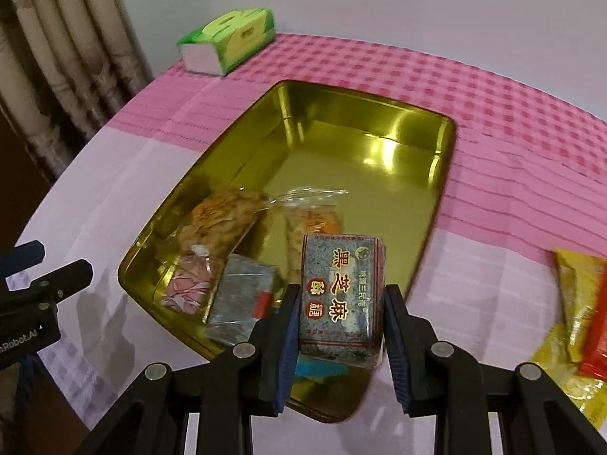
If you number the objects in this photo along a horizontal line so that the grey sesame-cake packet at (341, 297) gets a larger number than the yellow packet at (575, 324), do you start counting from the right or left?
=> right
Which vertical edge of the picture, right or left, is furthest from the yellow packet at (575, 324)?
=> left
